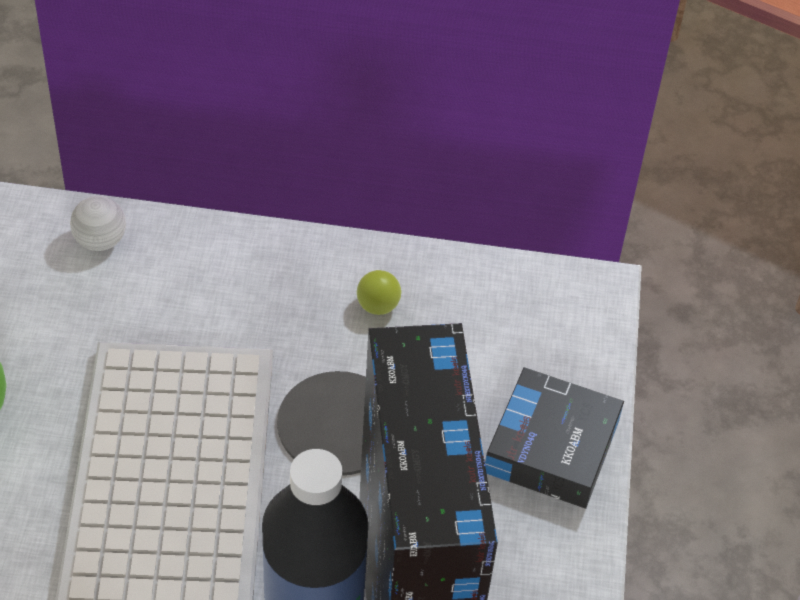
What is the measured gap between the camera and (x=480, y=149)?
157.9 centimetres

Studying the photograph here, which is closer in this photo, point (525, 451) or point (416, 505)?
point (416, 505)

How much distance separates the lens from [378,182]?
5.358 ft

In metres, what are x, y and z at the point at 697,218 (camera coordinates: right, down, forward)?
(0.408, -0.112, 2.295)

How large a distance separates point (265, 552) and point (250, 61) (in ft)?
2.101

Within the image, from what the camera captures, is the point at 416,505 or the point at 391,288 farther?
the point at 391,288

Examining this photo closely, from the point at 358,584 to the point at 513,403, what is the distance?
0.228 m

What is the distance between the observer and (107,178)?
5.515 ft

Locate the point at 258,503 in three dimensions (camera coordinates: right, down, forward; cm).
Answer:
(-9.8, 14.1, 116.1)

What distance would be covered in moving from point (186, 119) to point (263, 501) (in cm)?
53.8

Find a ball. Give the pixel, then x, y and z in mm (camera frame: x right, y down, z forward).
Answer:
[98, 223], at (-231, -59, 1281)

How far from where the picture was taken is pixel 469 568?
0.928 m

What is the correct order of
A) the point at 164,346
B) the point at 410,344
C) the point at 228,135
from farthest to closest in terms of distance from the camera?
the point at 228,135, the point at 164,346, the point at 410,344

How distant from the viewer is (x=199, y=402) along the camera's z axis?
3.959 ft

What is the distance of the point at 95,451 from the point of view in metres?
1.176

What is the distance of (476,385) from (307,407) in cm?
12.8

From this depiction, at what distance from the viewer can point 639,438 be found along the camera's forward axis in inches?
81.19

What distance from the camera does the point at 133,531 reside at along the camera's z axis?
114.1cm
